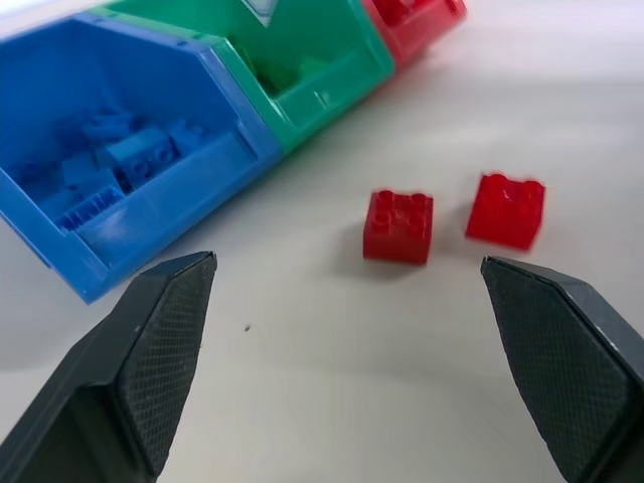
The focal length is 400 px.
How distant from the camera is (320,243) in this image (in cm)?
21.6

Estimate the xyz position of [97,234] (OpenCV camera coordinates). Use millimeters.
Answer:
(-97, -4, 170)

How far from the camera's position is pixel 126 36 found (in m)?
0.236

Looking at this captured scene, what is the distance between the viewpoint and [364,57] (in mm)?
274

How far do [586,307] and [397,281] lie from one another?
0.413 feet

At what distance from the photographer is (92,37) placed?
0.835 ft

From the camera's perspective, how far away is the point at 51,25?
0.241 m

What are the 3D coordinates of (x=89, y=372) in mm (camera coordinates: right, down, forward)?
(-34, 19, 57)

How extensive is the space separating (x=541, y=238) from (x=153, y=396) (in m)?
0.199

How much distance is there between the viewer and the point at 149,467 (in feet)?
0.213

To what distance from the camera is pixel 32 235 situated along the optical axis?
169mm

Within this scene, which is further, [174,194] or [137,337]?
[174,194]

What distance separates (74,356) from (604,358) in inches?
3.24

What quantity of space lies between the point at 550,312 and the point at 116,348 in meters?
0.076

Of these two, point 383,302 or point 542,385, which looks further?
point 383,302

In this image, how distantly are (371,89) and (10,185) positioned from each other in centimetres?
21.6

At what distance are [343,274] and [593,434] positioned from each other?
142mm

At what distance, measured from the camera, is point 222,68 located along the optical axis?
214 millimetres

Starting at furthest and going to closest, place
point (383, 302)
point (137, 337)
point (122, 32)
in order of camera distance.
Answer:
point (122, 32) > point (383, 302) > point (137, 337)

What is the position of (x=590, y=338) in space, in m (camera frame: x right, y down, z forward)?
(0.044, 0.016, 0.064)

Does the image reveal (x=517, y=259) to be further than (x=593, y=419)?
Yes

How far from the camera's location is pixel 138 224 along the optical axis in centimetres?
17.9

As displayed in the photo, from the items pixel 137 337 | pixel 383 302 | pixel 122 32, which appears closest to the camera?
pixel 137 337
